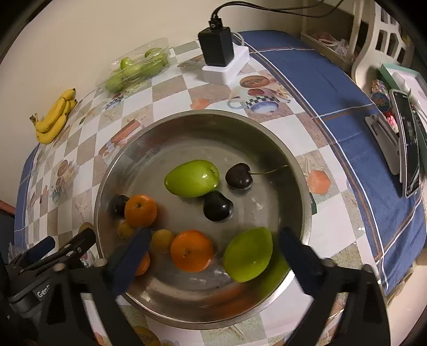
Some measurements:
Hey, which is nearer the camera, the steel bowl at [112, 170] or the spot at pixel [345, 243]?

spot at pixel [345, 243]

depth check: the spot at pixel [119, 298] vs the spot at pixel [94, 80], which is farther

spot at pixel [94, 80]

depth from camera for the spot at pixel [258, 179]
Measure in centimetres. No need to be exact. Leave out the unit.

17

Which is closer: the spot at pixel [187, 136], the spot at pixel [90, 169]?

spot at pixel [187, 136]

